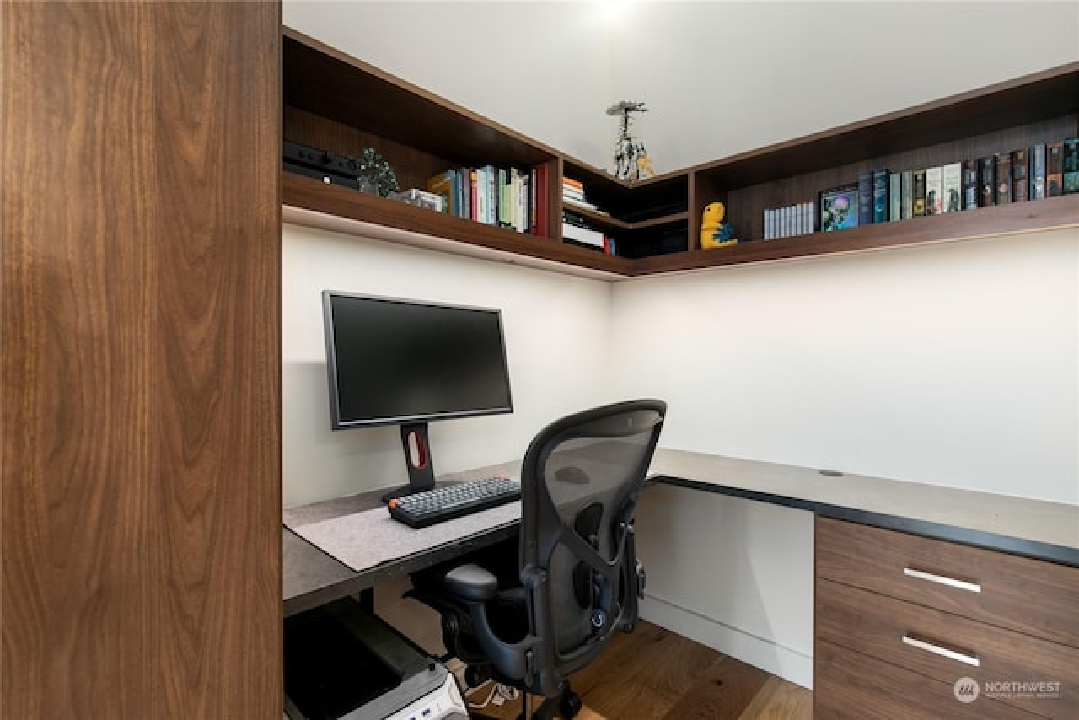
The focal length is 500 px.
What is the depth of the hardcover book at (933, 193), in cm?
165.2
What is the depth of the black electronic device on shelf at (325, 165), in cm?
138.4
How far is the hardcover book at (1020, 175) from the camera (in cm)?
151.5
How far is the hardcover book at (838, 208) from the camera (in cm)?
187.4
